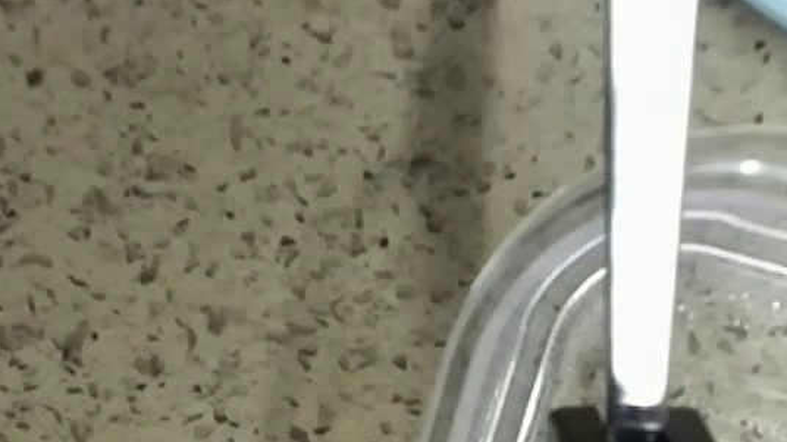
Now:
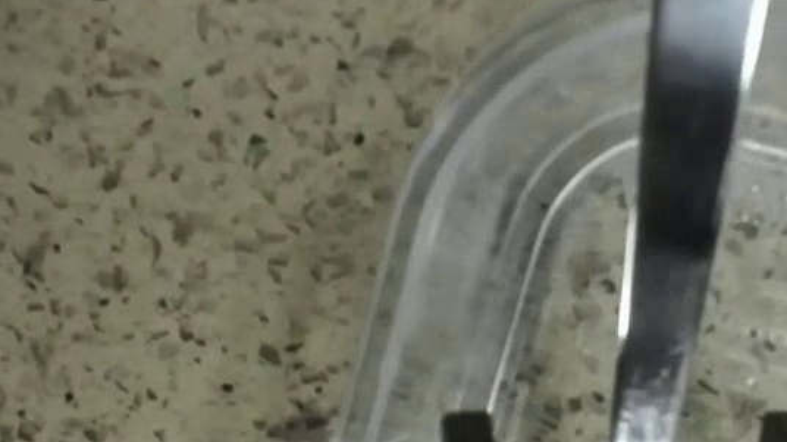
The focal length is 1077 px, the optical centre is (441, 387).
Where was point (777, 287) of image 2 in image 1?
[764, 382]
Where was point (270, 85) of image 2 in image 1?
[300, 192]
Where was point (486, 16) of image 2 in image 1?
[503, 135]
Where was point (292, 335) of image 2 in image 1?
[321, 419]
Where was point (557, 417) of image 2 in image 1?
out of view
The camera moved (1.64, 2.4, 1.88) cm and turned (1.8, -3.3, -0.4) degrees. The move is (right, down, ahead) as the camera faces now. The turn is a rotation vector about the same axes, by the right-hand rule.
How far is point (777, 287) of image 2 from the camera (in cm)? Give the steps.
In image 1: (764, 382)
Lens distortion: small
Corrected for the turn = (764, 382) rotated by (-1.8, 3.3, 0.4) degrees = (833, 419)
Shift in y = 419 − 287 = 132 px
Pixels from centre = 419 − 387 = 32 px
Depth = (focal length × move down − pixels from centre × move ahead) / shift = (1077 × 2.4 − 32 × 1.88) / 132 = (2584.8 − 60.16) / 132 = 2524.64 / 132 = 19.1 cm
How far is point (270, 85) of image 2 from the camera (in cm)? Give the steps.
In image 1: (300, 192)
Lens distortion: small
Corrected for the turn = (300, 192) rotated by (-1.8, 3.3, 0.4) degrees = (364, 227)
Shift in y = 227 − 85 = 142 px
Pixels from centre = 227 − 387 = -160 px
Depth = (focal length × move down − pixels from centre × move ahead) / shift = (1077 × 2.4 − (-160) × 1.88) / 142 = (2584.8 − (-300.8)) / 142 = 2885.6 / 142 = 20.3 cm
